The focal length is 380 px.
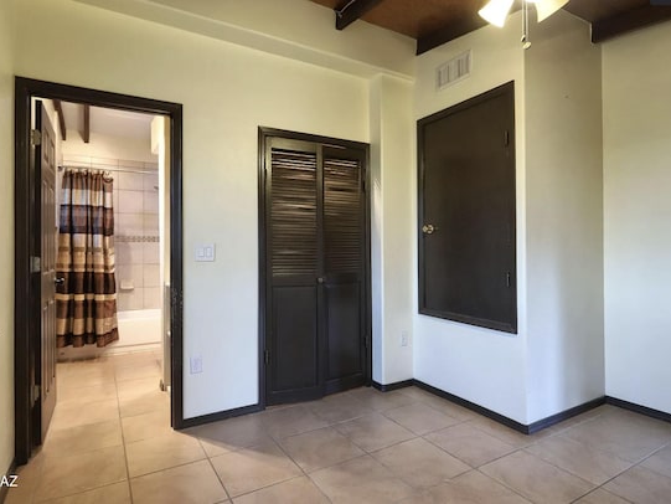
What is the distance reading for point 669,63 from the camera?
2588 mm

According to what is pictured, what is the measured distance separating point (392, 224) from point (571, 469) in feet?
6.12

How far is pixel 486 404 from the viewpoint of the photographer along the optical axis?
2.64 metres

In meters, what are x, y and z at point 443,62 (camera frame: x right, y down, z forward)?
(0.81, -1.43, 2.93)

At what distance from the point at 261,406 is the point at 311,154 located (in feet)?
6.11

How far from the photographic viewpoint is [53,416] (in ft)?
8.07

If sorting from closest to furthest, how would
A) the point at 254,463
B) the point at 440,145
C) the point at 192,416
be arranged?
the point at 254,463 < the point at 192,416 < the point at 440,145

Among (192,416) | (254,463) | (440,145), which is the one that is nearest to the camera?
(254,463)

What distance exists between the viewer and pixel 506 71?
248 cm

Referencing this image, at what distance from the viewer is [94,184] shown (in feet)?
13.2

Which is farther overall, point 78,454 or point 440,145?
point 440,145

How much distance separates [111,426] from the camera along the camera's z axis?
7.72 ft

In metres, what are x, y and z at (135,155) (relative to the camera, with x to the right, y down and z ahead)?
(-2.52, -1.21, 4.63)

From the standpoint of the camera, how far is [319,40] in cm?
264

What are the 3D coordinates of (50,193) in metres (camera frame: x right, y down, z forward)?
(-1.87, -0.39, 2.37)

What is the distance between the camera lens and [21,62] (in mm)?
1917

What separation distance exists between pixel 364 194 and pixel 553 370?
1804 mm

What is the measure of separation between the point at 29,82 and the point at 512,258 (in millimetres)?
2949

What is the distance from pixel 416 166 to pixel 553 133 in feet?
3.16

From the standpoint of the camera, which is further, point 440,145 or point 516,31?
point 440,145

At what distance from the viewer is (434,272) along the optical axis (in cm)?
301

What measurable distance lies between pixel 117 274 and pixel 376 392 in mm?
3469
